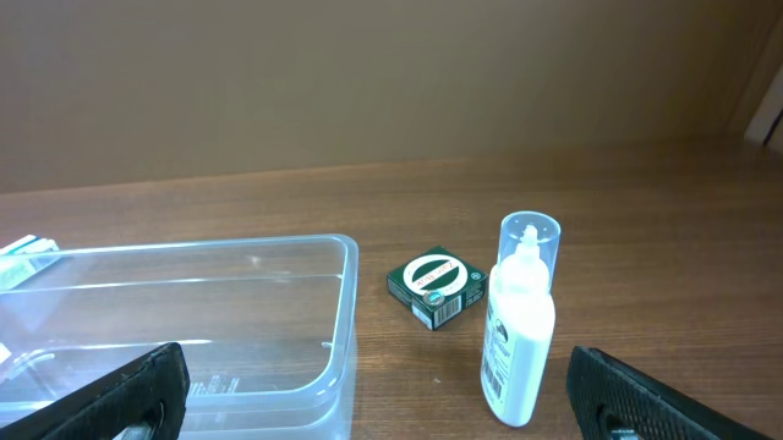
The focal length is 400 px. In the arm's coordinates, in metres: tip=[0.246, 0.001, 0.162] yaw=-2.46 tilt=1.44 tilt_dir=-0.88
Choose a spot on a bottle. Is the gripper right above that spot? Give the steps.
Bottle: at (520, 306)
Going straight down, the gripper lands: below the image
Error right in the image ≈ 0.065 m
Error up in the image ≈ 0.094 m
Image right, in the arm's axes = (cos(yaw), sin(yaw)) = (cos(-2.46), sin(-2.46)) = (-0.777, -0.630)
Image up, in the arm's axes = (-sin(yaw), cos(yaw)) = (0.630, -0.777)
Move = error right × image right + error up × image up = 0.065 × (-0.777, -0.630) + 0.094 × (0.630, -0.777) = (0.009, -0.114) m
New position = tip + move = (0.246, 0.001) + (0.009, -0.114) = (0.255, -0.113) m
Length of the move = √(0.009² + (-0.114)²) = 0.114 m
Lined up (within 0.02 m)? 0.114 ≥ 0.02, so no
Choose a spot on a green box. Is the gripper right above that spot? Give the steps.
Green box: at (436, 282)
Going straight down, the gripper lands: below the image
Error right in the image ≈ 0.028 m
Error up in the image ≈ 0.198 m
Image right, in the arm's axes = (cos(yaw), sin(yaw)) = (cos(-2.46), sin(-2.46)) = (-0.777, -0.630)
Image up, in the arm's axes = (-sin(yaw), cos(yaw)) = (0.630, -0.777)
Move = error right × image right + error up × image up = 0.028 × (-0.777, -0.630) + 0.198 × (0.630, -0.777) = (0.103, -0.171) m
New position = tip + move = (0.246, 0.001) + (0.103, -0.171) = (0.349, -0.170) m
Length of the move = √(0.103² + (-0.171)²) = 0.200 m
Lined up (within 0.02 m)? 0.200 ≥ 0.02, so no
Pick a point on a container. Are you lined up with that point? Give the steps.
Container: at (246, 298)
Going straight down, the gripper lands: below the image
Error right in the image ≈ -0.152 m
Error up in the image ≈ 0.219 m
Image right, in the arm's axes = (cos(yaw), sin(yaw)) = (cos(-2.46), sin(-2.46)) = (-0.777, -0.630)
Image up, in the arm's axes = (-sin(yaw), cos(yaw)) = (0.630, -0.777)
Move = error right × image right + error up × image up = -0.152 × (-0.777, -0.630) + 0.219 × (0.630, -0.777) = (0.256, -0.074) m
New position = tip + move = (0.246, 0.001) + (0.256, -0.074) = (0.502, -0.073) m
Length of the move = √(0.256² + (-0.074)²) = 0.266 m
Lined up (within 0.02 m)? 0.266 ≥ 0.02, so no
